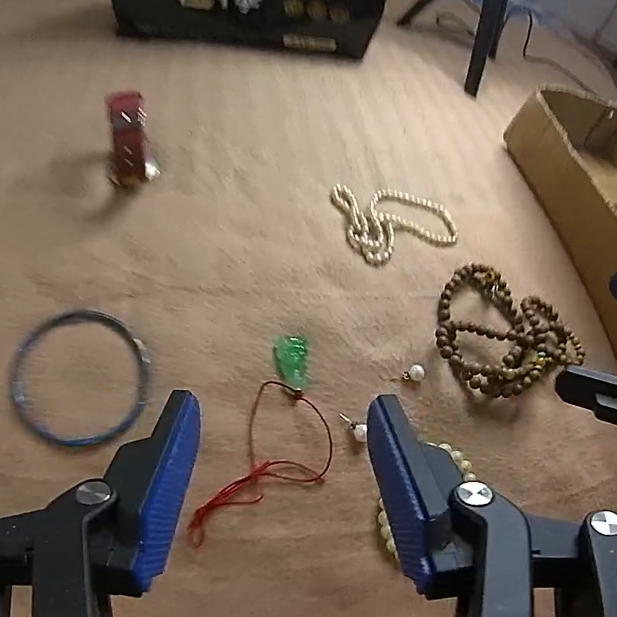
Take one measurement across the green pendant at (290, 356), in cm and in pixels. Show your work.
True size ≈ 2.7 cm
Edge pixels: (290, 335), (290, 388)
Size in the image = 388 - 335 = 53 px
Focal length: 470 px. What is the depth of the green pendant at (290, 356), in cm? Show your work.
Depth = focal length · true size / size in the image = 470 · 2.7 / 53 = 23.9 cm
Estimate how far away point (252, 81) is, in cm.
34.6
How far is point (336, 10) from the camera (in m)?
0.347
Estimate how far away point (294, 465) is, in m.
0.207
